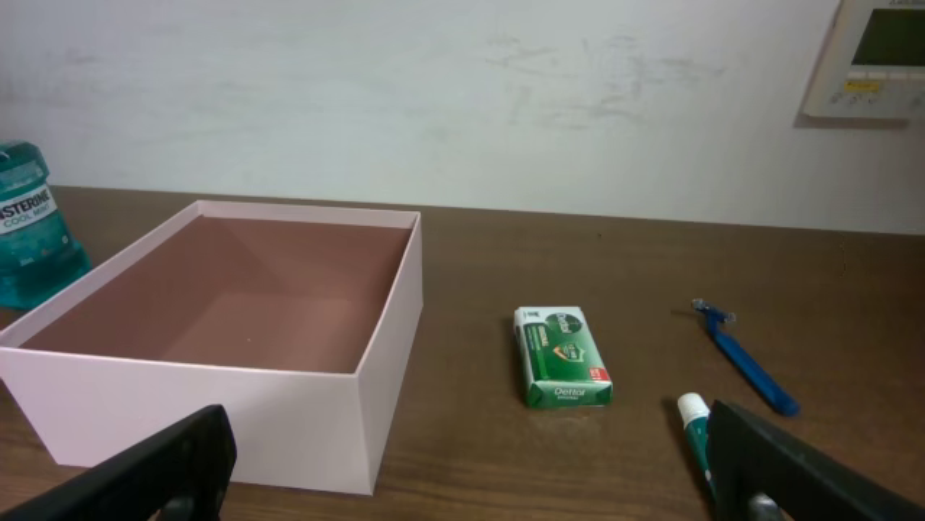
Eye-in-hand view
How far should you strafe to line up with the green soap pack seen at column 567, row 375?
Right: 7.2 cm
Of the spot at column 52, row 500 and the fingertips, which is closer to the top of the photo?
The fingertips
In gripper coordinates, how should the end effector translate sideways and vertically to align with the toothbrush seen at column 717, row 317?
Right: 22.4 cm, then down: 14.4 cm
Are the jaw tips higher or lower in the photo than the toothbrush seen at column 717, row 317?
Lower
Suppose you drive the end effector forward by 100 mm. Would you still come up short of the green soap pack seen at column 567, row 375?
Yes
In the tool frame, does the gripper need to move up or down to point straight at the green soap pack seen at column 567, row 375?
Down
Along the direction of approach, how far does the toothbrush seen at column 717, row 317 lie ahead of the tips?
27.8 cm
